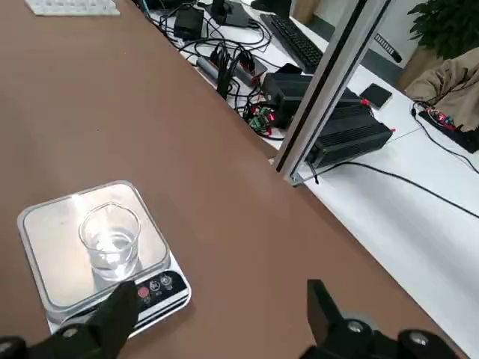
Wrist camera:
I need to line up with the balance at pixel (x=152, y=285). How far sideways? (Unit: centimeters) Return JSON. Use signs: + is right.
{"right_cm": -10.0}
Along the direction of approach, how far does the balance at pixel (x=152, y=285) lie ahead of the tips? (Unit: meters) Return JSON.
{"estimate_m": 0.186}
